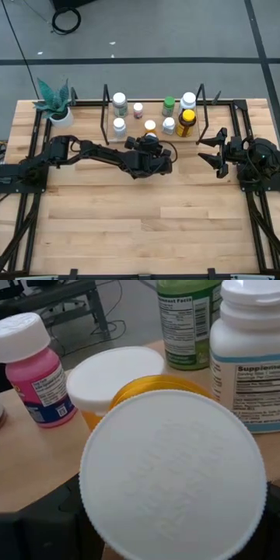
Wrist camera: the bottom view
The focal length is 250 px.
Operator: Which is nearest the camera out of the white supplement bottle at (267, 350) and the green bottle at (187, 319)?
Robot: The white supplement bottle.
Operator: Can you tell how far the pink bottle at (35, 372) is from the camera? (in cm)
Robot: 16.7 cm.
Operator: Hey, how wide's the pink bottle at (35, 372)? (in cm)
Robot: 3.6 cm.
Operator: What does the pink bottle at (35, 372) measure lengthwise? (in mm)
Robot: 81 mm.
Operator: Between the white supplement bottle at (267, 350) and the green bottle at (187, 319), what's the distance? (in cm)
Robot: 8.9 cm.
